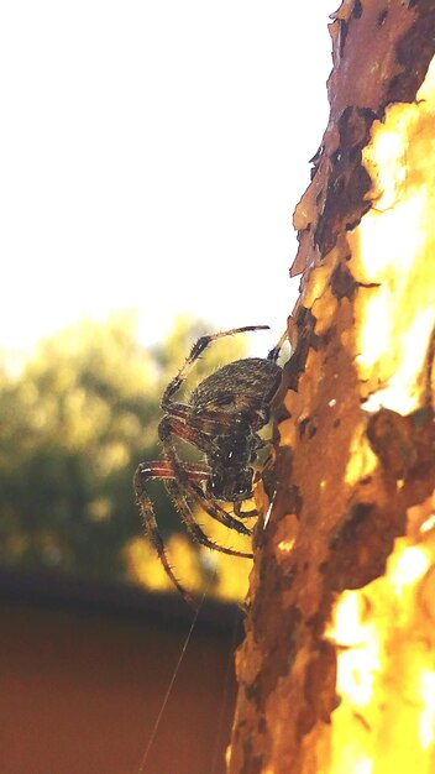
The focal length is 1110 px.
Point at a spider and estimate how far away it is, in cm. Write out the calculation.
Pixel: (218, 442)
Endpoints: (168, 575), (252, 325)
Span in the image = √((252 − 168)² + (575 − 325)²) = 264 px
Physical span ≈ 3.5 cm
Distance = focal length × physical span / span in the image = 1110 × 3.5 / 264 = 14.7 cm
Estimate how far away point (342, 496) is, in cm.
10.6
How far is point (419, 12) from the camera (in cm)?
11.4
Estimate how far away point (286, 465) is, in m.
0.11
